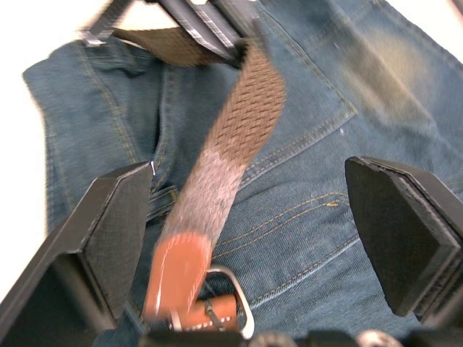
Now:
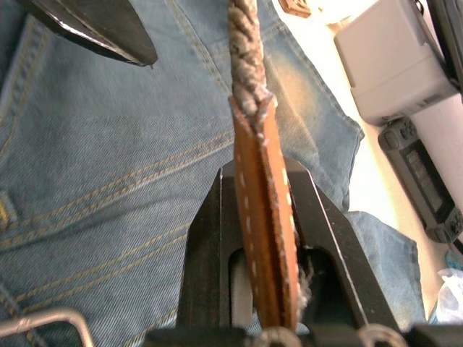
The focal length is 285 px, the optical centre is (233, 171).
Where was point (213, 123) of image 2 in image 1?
[315, 111]
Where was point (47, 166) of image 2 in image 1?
[192, 167]
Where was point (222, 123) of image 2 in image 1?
[323, 112]
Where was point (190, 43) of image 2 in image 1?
[283, 44]
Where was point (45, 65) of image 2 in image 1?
[180, 94]
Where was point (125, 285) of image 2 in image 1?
[259, 251]
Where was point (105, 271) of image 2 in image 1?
[243, 241]
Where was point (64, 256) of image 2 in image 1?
hidden
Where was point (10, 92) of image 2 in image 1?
[163, 119]
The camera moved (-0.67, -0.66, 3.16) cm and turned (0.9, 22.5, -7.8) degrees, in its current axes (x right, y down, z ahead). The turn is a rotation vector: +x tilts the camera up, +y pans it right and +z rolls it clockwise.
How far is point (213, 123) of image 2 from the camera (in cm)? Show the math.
In image 1: (315, 111)
Lens distortion: small
With the camera's turn undone = (315, 111) rotated by (-0.9, -22.5, 7.8) degrees = (208, 122)
Parallax in x = 208 - 213 = -5 px, too small to triangulate
Estimated depth ~ 24.8 cm
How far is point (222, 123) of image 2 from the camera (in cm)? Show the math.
In image 1: (323, 112)
Lens distortion: small
With the camera's turn undone = (323, 112) rotated by (-0.9, -22.5, 7.8) degrees = (215, 124)
Parallax in x = 215 - 222 = -7 px, too small to triangulate
Estimated depth ~ 25.6 cm
